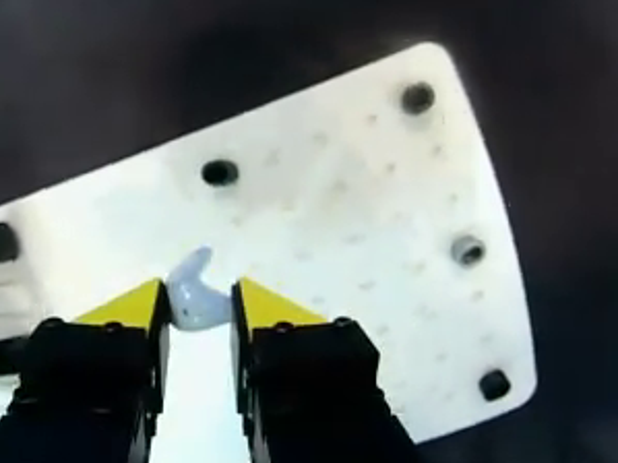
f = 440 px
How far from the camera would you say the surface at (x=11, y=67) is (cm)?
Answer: 18.1 cm
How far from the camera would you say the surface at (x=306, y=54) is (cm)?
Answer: 16.4 cm
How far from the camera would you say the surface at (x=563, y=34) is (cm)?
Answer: 15.0 cm
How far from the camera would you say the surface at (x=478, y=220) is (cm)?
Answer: 15.7 cm
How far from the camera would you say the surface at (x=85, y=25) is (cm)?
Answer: 17.4 cm
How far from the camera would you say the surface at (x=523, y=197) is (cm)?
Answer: 16.1 cm
